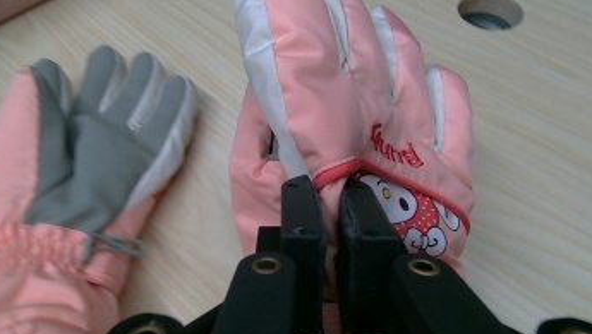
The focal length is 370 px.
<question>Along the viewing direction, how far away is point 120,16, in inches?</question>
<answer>The distance between the lens and point 120,16 is 13.0 inches.</answer>
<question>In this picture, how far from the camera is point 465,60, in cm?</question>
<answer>The camera sees point 465,60 at a depth of 27.5 centimeters.</answer>
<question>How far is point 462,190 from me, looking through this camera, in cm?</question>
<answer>Looking through the camera, point 462,190 is about 12.6 centimeters away.</answer>
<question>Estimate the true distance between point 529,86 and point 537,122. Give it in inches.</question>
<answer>The 3D distance between point 529,86 and point 537,122 comes to 1.2 inches.</answer>
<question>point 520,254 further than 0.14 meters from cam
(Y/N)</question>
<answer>Y.</answer>
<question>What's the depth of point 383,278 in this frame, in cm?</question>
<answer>The range from the camera to point 383,278 is 7.6 centimeters.</answer>
